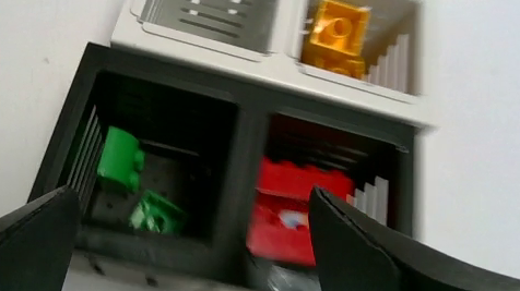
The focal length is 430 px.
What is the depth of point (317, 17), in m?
0.282
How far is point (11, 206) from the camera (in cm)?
31.5
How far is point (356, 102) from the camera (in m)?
0.236
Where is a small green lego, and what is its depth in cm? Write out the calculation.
Location: (156, 215)
Edge pixels: (136, 206), (180, 228)
Size in the image = √((180 - 136)² + (228 - 206)²) = 49 px
True size ≈ 3.3 cm
Distance from the camera = focal length · true size / size in the image = 430 · 3.3 / 49 = 29.0 cm
